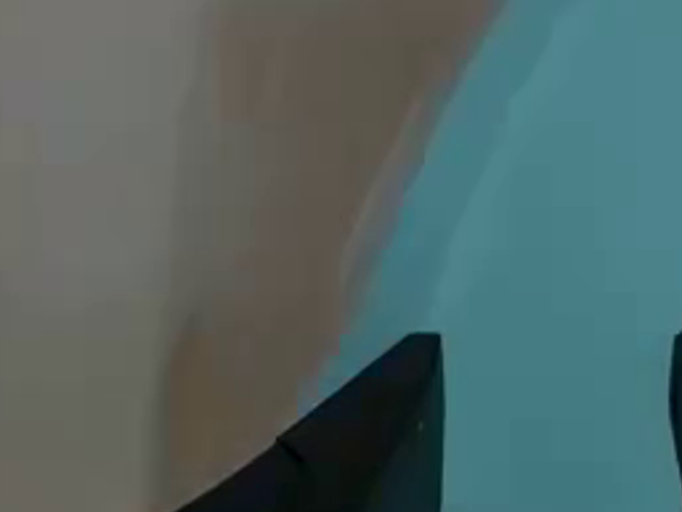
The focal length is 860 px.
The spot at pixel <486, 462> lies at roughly 19.9 centimeters from the camera.
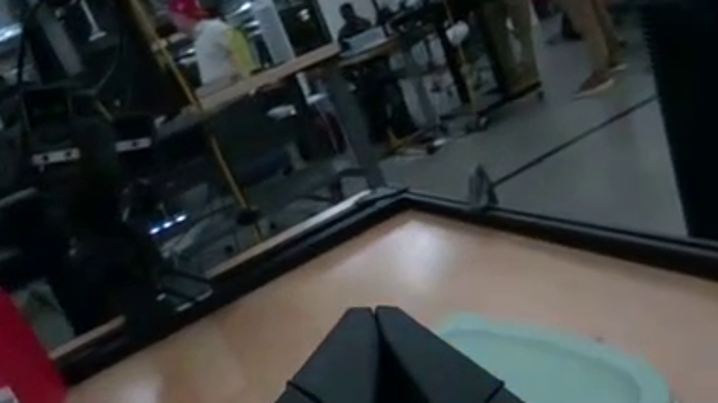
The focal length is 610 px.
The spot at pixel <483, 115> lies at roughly 556.2 centimeters from the camera.
